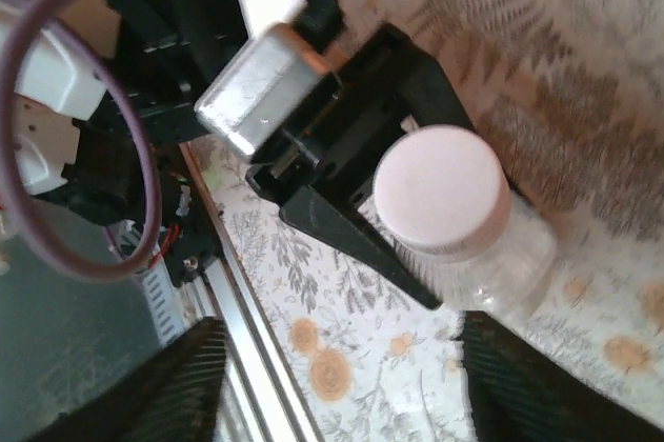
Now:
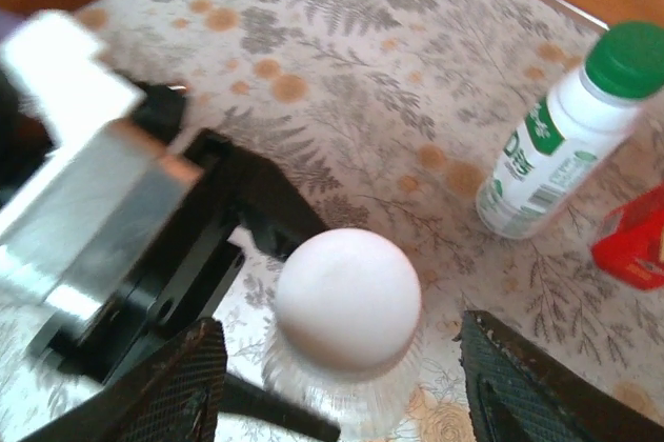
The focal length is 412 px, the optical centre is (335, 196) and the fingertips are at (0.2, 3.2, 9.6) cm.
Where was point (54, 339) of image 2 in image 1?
[260, 171]
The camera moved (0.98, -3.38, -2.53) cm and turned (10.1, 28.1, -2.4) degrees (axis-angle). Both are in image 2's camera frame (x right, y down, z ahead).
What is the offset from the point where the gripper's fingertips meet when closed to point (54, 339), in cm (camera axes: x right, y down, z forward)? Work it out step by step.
In image 1: (260, 171)
Lens distortion: small
With the camera's turn undone = (260, 171) rotated by (-10.1, -28.1, 2.4) degrees = (7, 239)
Parallax in y = 239 − 339 = -100 px
Pixels from centre = 239 − 196 = 43 px
Depth = (focal length × move down − pixels from centre × move ahead) / parallax = (412 × (-3.38) − 43 × (-2.53)) / (-100) = (-1392.56 − (-108.79)) / (-100) = -1283.77 / (-100) = 12.8 cm
Right of the camera ≈ -8.9 cm
Down from the camera ≈ 4.5 cm
From the fingertips = (right, down, depth) − fingertips = (-8.9, 4.5, 12.8) − (0.2, 3.2, 9.6) = (-9.1, 1.3, 3.2) cm
Is that point where the fingertips would close? no
